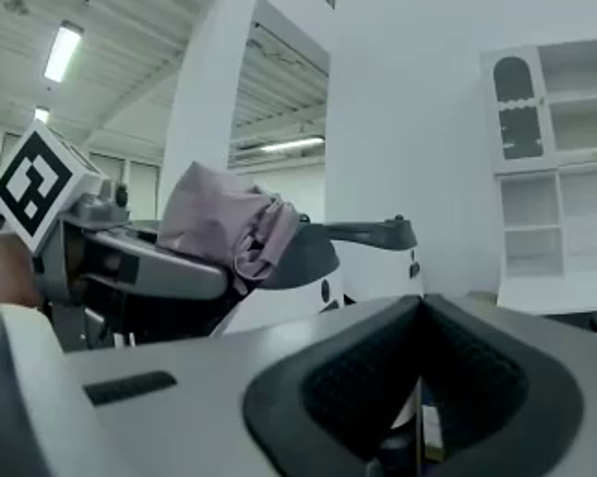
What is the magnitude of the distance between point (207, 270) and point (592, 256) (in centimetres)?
152.5

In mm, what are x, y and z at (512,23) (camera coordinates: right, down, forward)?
(1128, -1212, 939)

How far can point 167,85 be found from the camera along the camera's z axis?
9.650 feet

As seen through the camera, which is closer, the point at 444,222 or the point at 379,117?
the point at 444,222

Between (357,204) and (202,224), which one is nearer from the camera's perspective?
(202,224)

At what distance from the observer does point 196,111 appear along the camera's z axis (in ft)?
3.949

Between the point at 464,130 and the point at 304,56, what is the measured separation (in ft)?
4.491

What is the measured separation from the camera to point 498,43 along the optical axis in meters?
1.022

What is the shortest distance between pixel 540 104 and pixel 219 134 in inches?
57.60

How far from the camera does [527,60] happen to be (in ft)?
2.521

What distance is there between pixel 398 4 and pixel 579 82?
1.366 m

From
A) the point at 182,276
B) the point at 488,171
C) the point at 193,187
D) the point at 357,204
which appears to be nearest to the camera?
the point at 182,276

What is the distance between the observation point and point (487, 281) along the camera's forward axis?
3.994ft

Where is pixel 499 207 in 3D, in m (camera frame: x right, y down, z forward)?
(0.824, -0.092, 0.964)

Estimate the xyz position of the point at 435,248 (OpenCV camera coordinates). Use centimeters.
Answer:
(71.0, 8.1, 139.7)

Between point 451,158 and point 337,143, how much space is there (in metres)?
0.795

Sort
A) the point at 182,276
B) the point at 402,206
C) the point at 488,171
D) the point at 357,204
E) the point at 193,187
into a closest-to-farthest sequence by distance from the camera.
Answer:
the point at 182,276
the point at 193,187
the point at 488,171
the point at 402,206
the point at 357,204

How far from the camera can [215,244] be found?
213 millimetres

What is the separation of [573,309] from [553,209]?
65.0cm

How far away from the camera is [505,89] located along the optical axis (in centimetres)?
86.4

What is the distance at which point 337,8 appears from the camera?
71.25 inches

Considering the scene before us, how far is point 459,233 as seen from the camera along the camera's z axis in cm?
129.8
